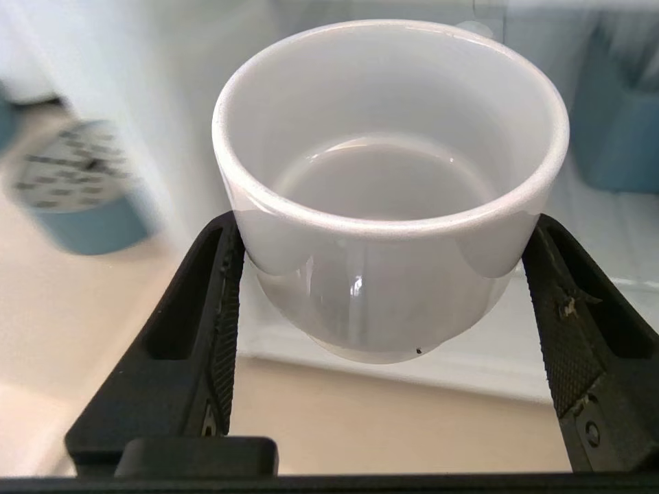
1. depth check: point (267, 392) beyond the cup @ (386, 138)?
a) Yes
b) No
a) Yes
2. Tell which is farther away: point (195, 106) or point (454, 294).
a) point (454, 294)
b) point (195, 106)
b) point (195, 106)
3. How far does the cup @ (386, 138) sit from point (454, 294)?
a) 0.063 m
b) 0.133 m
a) 0.063 m
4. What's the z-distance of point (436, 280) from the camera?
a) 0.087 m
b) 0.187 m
a) 0.087 m
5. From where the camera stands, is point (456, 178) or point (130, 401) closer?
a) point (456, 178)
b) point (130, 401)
b) point (130, 401)
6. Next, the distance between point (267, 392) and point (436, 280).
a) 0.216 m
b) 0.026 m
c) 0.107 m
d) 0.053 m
a) 0.216 m
